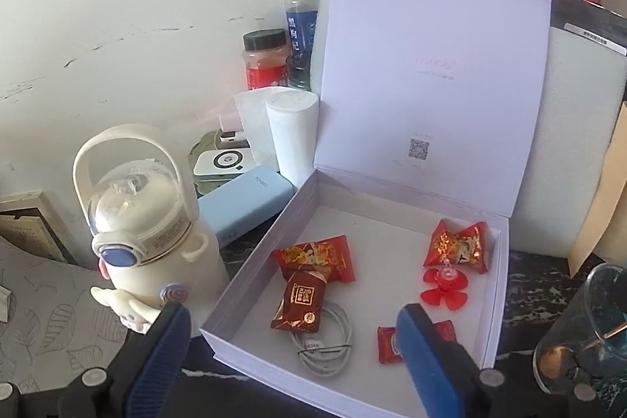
Give the depth of the brown foil chocolate packet at [298, 313] relative to the camera. No need to be exact. 12 inches
